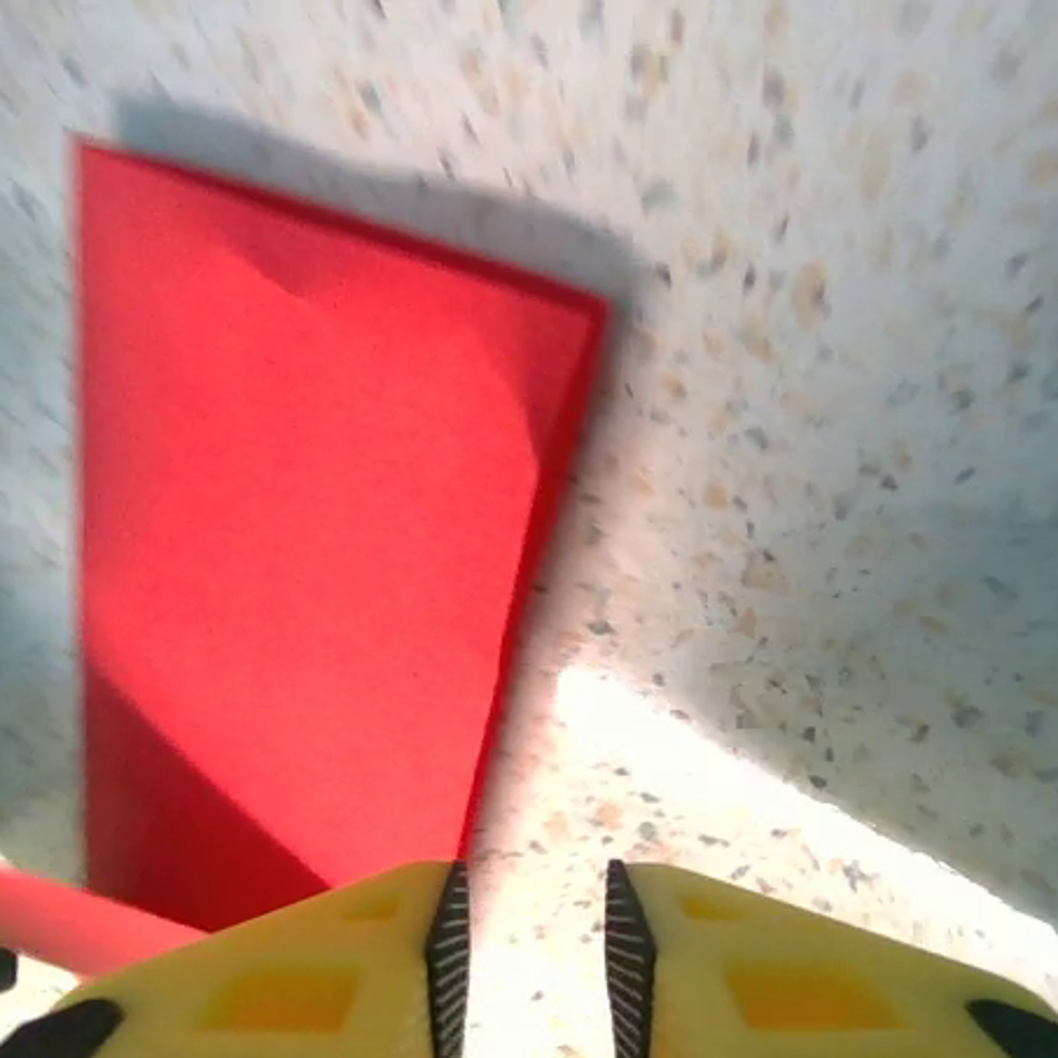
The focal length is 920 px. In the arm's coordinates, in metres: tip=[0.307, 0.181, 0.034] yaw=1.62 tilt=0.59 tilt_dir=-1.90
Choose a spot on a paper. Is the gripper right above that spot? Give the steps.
Paper: pixel (290, 538)
Where the gripper would land: (655, 793)
Error right in the picture: about -0.060 m
Error up in the picture: about 0.027 m
Picture right, in the arm's axes = (cos(yaw), sin(yaw)) = (cos(1.62), sin(1.62)) = (-0.049, 0.999)
Picture up, in the arm's axes = (-sin(yaw), cos(yaw)) = (-0.999, -0.049)
Move = error right * picture right + error up * picture up = -0.060 * (-0.049, 0.999) + 0.027 * (-0.999, -0.049) = (-0.024, -0.061) m
New position = tip + move = (0.307, 0.181) + (-0.024, -0.061) = (0.283, 0.120) m
Distance to move = sqrt((-0.024)^2 + (-0.061)^2) = 0.066 m
Lined up (within 0.02 m)? 0.066 >= 0.02, so no
